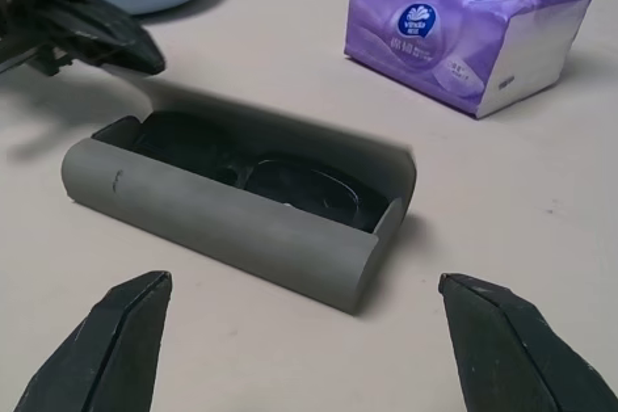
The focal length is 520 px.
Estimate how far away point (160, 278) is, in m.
0.119
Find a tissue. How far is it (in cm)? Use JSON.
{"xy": [473, 29], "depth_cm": 29.7}
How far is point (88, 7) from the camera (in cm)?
28.4
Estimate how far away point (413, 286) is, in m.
0.214
